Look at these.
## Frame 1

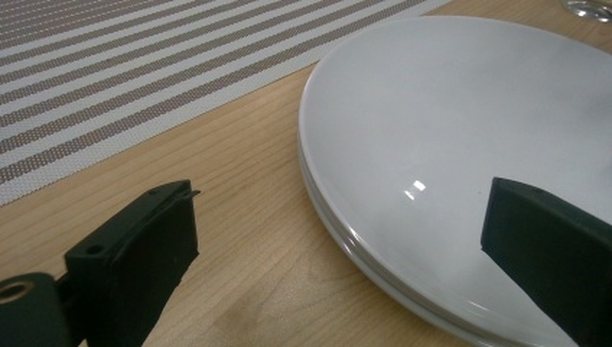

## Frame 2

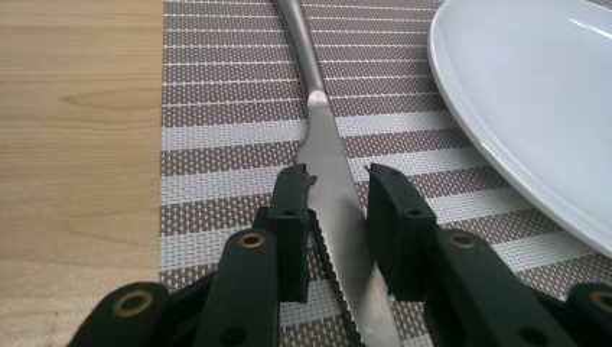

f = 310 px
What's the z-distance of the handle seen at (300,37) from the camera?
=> 15.9 cm
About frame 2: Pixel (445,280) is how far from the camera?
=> 6.2 cm
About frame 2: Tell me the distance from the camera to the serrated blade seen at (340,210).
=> 10.0 cm
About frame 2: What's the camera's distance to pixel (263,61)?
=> 15.3 cm
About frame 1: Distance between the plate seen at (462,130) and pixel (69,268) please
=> 18.7 cm
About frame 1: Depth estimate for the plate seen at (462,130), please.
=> 18.0 cm
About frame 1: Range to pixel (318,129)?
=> 15.6 cm
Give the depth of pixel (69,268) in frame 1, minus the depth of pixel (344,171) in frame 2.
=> -6.5 cm
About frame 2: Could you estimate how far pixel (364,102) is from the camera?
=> 14.8 cm
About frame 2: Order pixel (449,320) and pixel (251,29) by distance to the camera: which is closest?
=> pixel (449,320)
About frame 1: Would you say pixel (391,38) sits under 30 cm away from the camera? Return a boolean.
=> true
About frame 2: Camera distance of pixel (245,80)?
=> 14.4 cm
